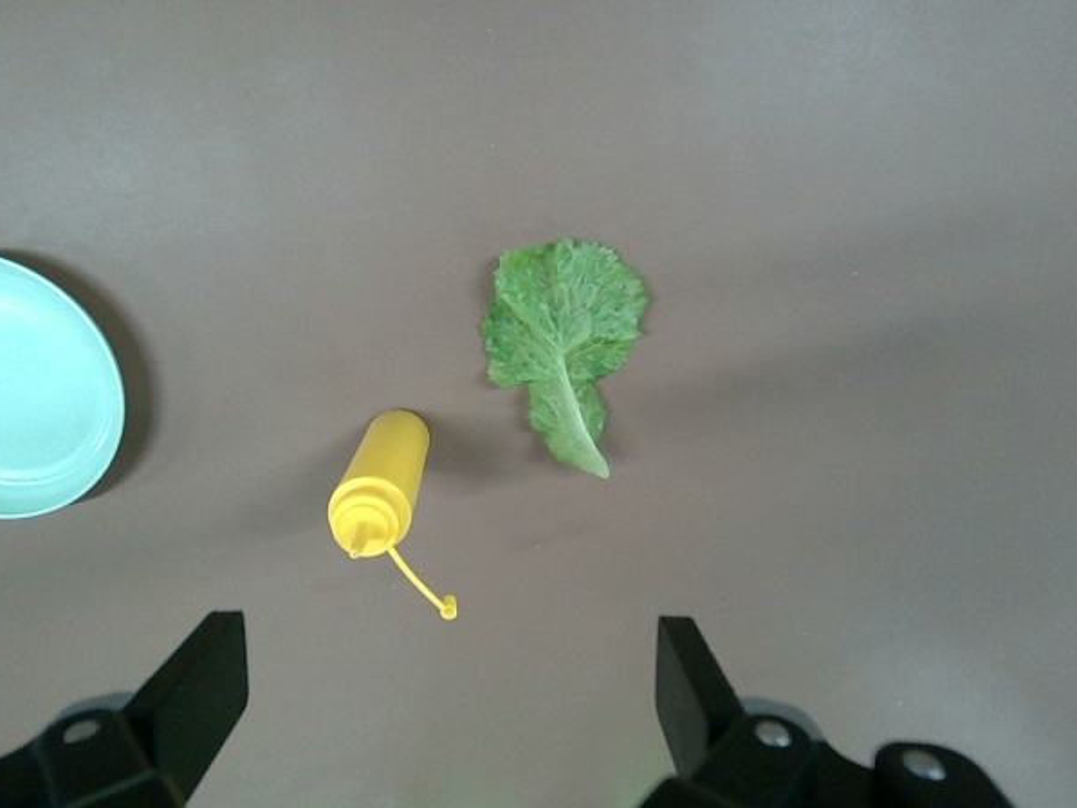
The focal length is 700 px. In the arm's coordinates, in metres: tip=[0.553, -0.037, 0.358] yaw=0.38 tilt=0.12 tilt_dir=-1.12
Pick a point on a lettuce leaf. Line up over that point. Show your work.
Lettuce leaf: at (560, 332)
Where the gripper would land: (480, 342)
Error right in the image ≈ 0.057 m
Error up in the image ≈ 0.012 m
Image right, in the arm's axes = (cos(yaw), sin(yaw)) = (cos(0.38), sin(0.38)) = (0.929, 0.371)
Image up, in the arm's axes = (-sin(yaw), cos(yaw)) = (-0.371, 0.929)
Move = error right · image right + error up · image up = 0.057 · (0.929, 0.371) + 0.012 · (-0.371, 0.929) = (0.049, 0.032) m
Target = tip + move = (0.553, -0.037) + (0.049, 0.032) = (0.602, -0.005) m
Distance to move = √(0.049² + 0.032²) = 0.059 m
Lined up before moving (within 0.02 m)? 0.059 ≥ 0.02, so no
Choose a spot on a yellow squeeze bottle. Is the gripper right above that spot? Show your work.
Yellow squeeze bottle: at (379, 480)
Where the gripper would land: (480, 342)
Error right in the image ≈ -0.056 m
Error up in the image ≈ -0.053 m
Image right, in the arm's axes = (cos(yaw), sin(yaw)) = (cos(0.38), sin(0.38)) = (0.929, 0.371)
Image up, in the arm's axes = (-sin(yaw), cos(yaw)) = (-0.371, 0.929)
Move = error right · image right + error up · image up = -0.056 · (0.929, 0.371) + (-0.053) · (-0.371, 0.929) = (-0.032, -0.070) m
Target = tip + move = (0.553, -0.037) + (-0.032, -0.070) = (0.521, -0.107) m
Distance to move = √((-0.032)² + (-0.070)²) = 0.077 m
Lined up (within 0.02 m)? 0.077 ≥ 0.02, so no
